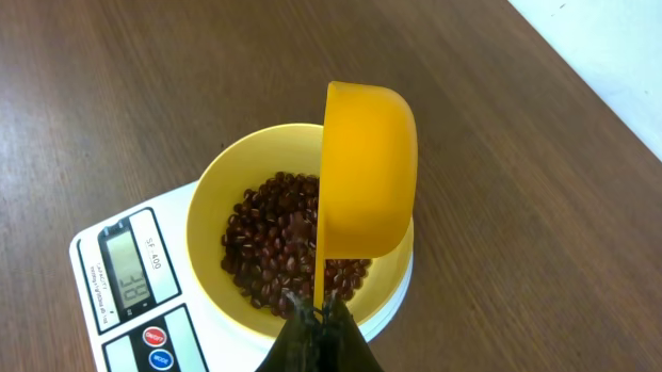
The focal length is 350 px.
**Question:** I'd like to know the distance between the surface at [206, 286] and the surface at [325, 149]. Give it in cm. Leave out the unit.
**Answer:** 11.1

**Question:** Check: the surface at [644, 63] nearer than 20 cm to camera?
**Answer:** Nope

**Question:** Does the surface at [325, 149] appear deeper in the image than the surface at [406, 323]?
**Answer:** Nope

**Question:** The surface at [407, 166] vs the surface at [271, 85], which is nearer the lens?
**Answer:** surface at [407, 166]

**Question:** At what distance from the camera does the surface at [206, 286] appear? Give it in cm. Leave out the unit.
**Answer:** 16.9

**Question:** What distance separates the surface at [441, 350] from the camera? Give it in cm. Leave out the unit.
**Answer:** 24.4

